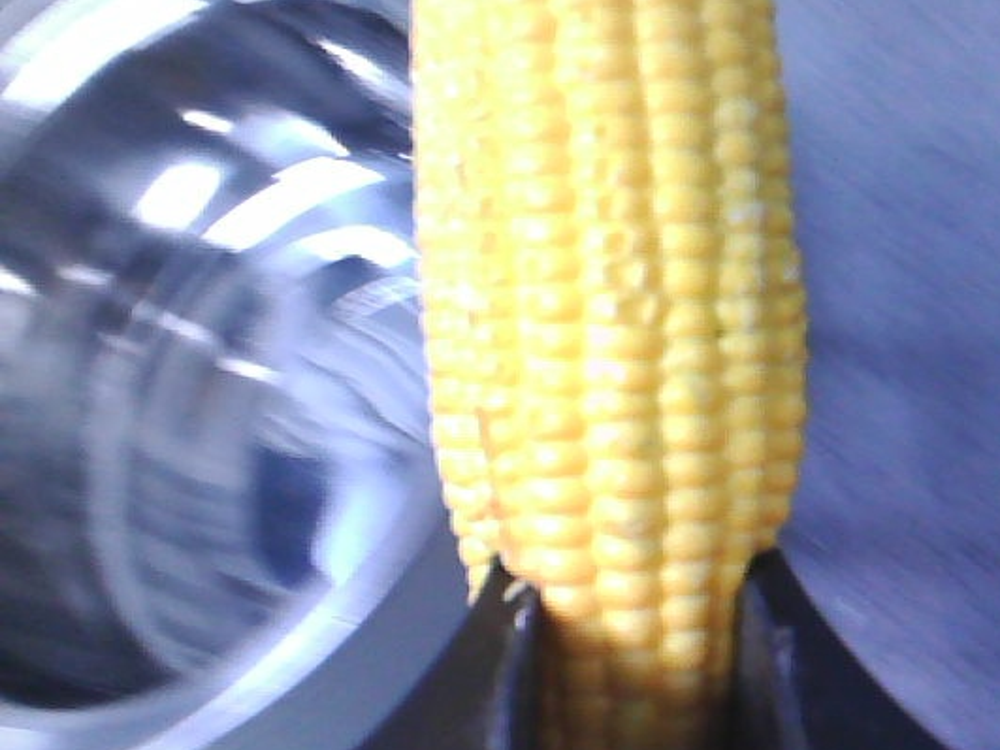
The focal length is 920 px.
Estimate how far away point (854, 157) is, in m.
0.323
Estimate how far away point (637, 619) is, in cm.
9.0
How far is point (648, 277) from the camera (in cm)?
8.6
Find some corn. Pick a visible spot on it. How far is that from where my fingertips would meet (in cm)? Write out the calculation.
Where the fingertips would meet: at (615, 615), depth ≈ 11.7 cm
Corn: at (612, 298), depth ≈ 8.6 cm
Ahead = object depth - fingertip depth = 8.6 - 11.7 = -3.1 cm
Right of the fingertips ≈ 0.0 cm
Down from the fingertips ≈ -3.8 cm
Straight-line distance = √(ahead² + right² + down²) = √((-3.1)² + 0.0² + (-3.8)²) = 4.9 cm
